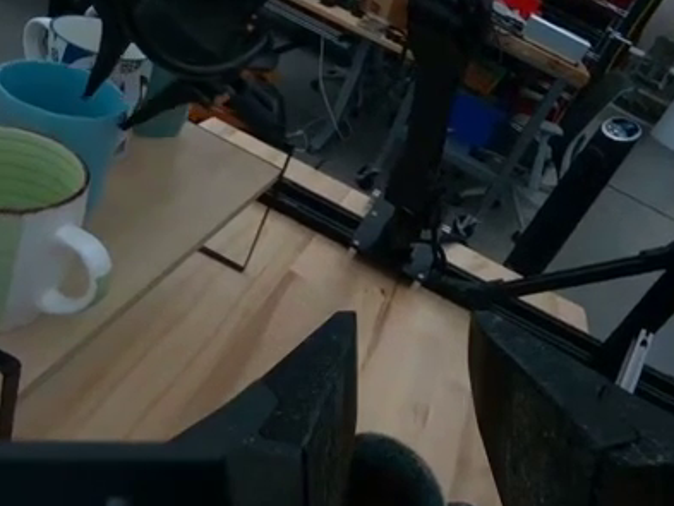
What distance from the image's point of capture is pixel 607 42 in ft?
11.047

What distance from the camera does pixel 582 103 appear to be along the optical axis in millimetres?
2837

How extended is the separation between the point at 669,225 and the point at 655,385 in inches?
156.62

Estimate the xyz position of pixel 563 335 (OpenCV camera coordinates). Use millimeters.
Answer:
(352, 128, 843)

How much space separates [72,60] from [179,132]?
0.170m

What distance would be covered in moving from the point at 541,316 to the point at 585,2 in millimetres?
3471

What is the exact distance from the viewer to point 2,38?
8.918 feet

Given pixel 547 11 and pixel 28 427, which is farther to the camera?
pixel 547 11

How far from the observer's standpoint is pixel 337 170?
2.988 m

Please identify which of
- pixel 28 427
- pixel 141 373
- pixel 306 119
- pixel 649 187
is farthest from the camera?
pixel 649 187

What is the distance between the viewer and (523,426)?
0.253 feet

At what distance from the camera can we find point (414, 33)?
58.8cm

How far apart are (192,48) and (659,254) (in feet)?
2.087

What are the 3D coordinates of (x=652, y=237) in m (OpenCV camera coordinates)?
(2.254, -0.109, 3.819)

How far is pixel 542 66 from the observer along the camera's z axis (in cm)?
254.3

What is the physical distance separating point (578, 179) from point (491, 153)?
1332 mm

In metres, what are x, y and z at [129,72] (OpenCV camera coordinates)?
(-0.175, -0.153, 0.479)

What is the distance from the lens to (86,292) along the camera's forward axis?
1.076 ft

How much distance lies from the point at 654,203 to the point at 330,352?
16.637ft

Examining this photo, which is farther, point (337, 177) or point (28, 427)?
point (337, 177)

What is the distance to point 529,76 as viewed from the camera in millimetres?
2844

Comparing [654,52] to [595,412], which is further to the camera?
[654,52]

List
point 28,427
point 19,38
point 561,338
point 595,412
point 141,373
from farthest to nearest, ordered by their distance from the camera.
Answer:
point 19,38 → point 561,338 → point 141,373 → point 28,427 → point 595,412
